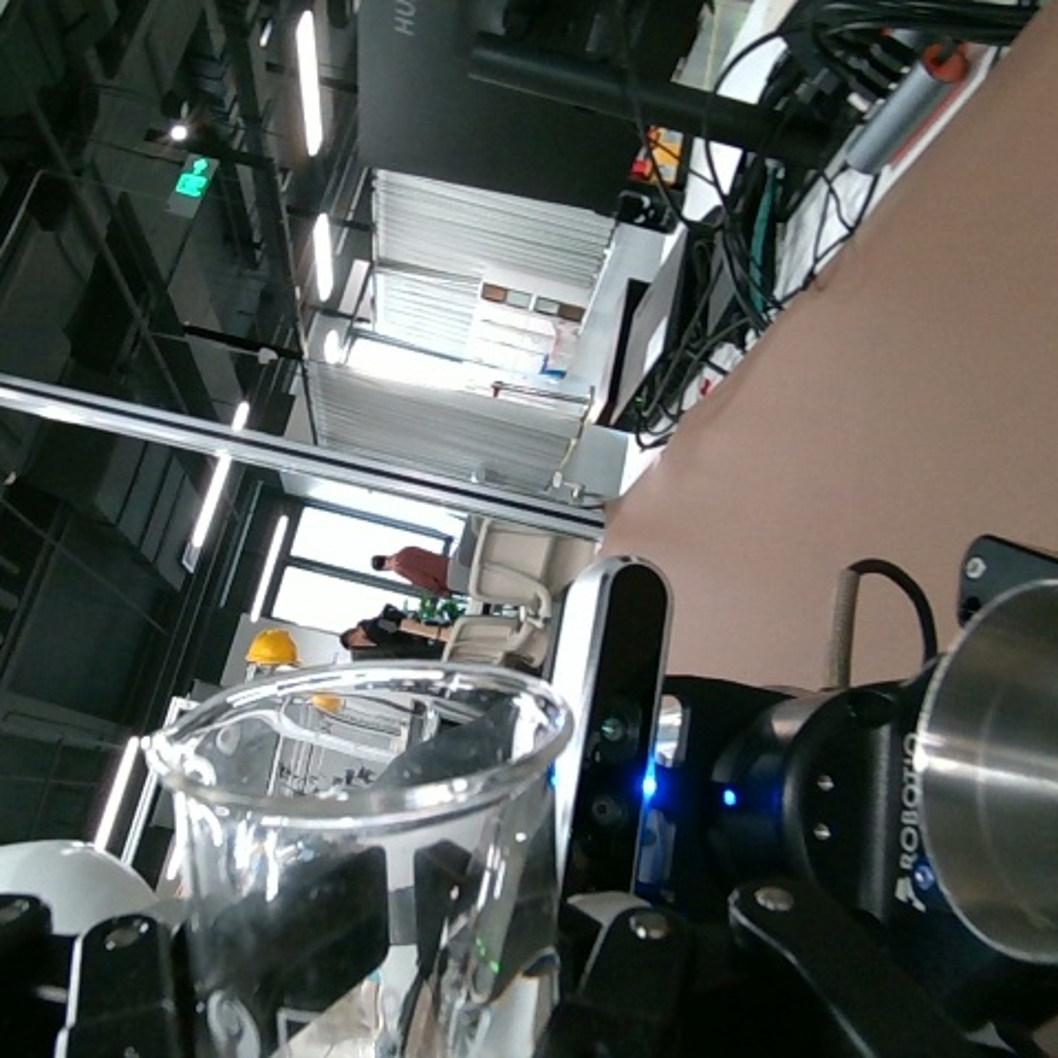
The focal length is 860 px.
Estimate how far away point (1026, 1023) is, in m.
0.16
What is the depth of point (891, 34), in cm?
57.5
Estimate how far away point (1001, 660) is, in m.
0.15
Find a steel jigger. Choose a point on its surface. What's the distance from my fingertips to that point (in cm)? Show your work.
Where the fingertips would meet: at (407, 843), depth ≈ 16.4 cm
Steel jigger: at (1048, 774), depth ≈ 14.2 cm
Ahead = object depth − fingertip depth = 14.2 − 16.4 = -2.2 cm
Right of the fingertips ≈ 10.9 cm
Down from the fingertips ≈ -1.9 cm
Distance = √(ahead² + right² + down²) = √((-2.2)² + 10.9² + (-1.9)²) = 11.3 cm
